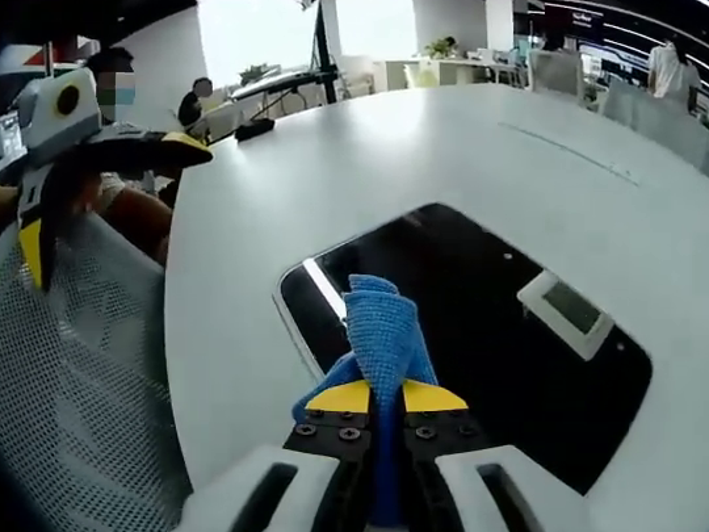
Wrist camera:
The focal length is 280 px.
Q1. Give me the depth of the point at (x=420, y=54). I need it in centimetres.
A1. 357.7 cm.

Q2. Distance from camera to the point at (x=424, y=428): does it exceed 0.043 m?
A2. Yes.

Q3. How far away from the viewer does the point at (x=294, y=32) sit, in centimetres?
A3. 286.8 cm.

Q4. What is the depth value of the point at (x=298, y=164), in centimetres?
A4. 36.5 cm.

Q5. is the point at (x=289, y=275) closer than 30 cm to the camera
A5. Yes.

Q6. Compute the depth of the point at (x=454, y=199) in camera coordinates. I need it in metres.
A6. 0.245 m.

